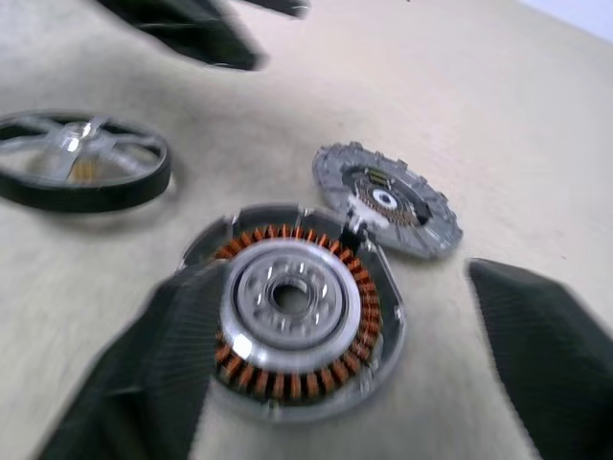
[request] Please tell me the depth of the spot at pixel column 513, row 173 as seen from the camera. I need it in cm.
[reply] about 26.5 cm
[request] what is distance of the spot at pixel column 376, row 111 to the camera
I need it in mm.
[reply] about 287 mm
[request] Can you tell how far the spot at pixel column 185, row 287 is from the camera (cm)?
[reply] about 7.8 cm
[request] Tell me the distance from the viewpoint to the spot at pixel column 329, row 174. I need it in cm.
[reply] about 19.3 cm
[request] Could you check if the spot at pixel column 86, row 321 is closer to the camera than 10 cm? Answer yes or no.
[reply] no
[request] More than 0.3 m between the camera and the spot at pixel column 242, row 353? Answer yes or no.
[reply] no
